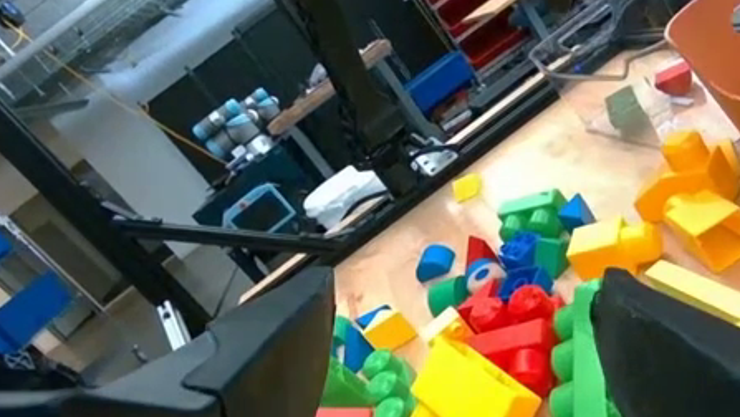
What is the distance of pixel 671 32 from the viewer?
0.30 m

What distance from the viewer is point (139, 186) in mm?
4598

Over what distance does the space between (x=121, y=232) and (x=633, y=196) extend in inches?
25.38

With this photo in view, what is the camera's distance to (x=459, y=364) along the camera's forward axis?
12.53 inches

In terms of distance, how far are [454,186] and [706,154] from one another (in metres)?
0.38

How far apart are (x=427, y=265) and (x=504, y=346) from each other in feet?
0.71

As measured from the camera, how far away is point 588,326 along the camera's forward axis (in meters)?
0.29

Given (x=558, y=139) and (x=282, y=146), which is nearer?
(x=558, y=139)

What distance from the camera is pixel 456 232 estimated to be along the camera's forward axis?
60.5cm

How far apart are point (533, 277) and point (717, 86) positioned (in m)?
0.18

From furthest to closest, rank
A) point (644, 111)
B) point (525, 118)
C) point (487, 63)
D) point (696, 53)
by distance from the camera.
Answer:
point (487, 63) > point (525, 118) > point (644, 111) > point (696, 53)

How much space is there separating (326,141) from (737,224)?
296.2 centimetres

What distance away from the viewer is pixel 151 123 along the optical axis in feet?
14.95

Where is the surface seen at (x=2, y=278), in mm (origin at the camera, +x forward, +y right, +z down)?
(4027, -2586, 495)

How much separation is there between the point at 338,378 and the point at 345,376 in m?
0.01

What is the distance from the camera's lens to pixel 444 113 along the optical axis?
3.61m

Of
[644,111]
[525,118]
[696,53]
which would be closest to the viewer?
[696,53]

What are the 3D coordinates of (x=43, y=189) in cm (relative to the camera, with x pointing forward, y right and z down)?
(72.4, -41.6, -2.5)

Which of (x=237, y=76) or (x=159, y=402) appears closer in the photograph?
(x=159, y=402)

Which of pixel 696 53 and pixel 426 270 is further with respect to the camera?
pixel 426 270

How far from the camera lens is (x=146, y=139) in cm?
456.7

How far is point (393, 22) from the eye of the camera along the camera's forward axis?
12.415ft

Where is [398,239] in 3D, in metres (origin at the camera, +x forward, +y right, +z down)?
(0.705, 0.039, 0.040)
